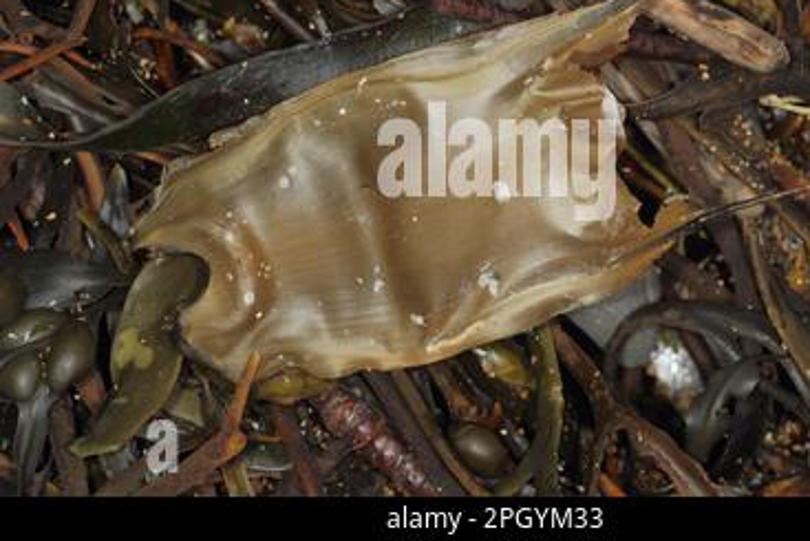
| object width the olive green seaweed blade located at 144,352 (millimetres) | 11 |
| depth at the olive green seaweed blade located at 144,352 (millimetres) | 361 |
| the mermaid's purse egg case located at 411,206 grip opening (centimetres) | 4.6 |
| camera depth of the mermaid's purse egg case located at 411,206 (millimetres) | 360 |
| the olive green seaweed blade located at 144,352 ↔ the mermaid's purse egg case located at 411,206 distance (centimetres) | 4.8 |
